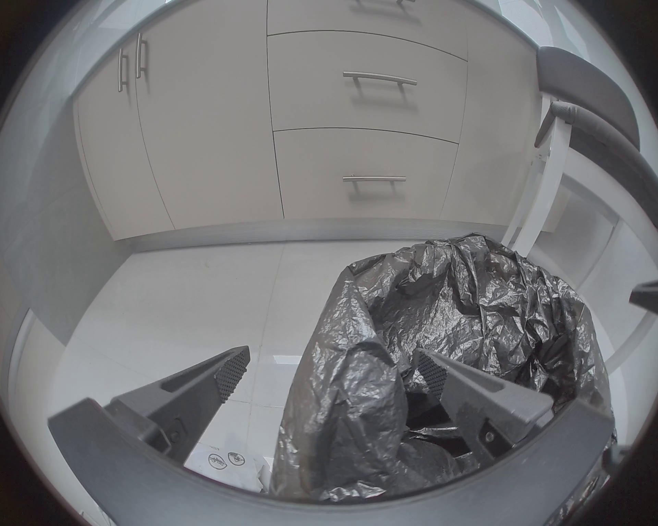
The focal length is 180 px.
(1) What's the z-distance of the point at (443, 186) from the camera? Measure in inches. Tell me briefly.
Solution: Measured from the camera, the point at (443, 186) is 16.1 in away.
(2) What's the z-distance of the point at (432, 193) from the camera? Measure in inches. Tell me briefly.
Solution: Measured from the camera, the point at (432, 193) is 16.7 in away.
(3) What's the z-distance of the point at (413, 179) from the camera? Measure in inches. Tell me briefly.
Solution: Measured from the camera, the point at (413, 179) is 15.8 in away.
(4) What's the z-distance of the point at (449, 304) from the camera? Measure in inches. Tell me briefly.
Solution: Measured from the camera, the point at (449, 304) is 4.5 in away.
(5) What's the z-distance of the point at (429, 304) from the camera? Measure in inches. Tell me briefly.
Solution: Measured from the camera, the point at (429, 304) is 4.5 in away.
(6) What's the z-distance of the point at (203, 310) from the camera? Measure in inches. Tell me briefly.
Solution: Measured from the camera, the point at (203, 310) is 14.3 in away.
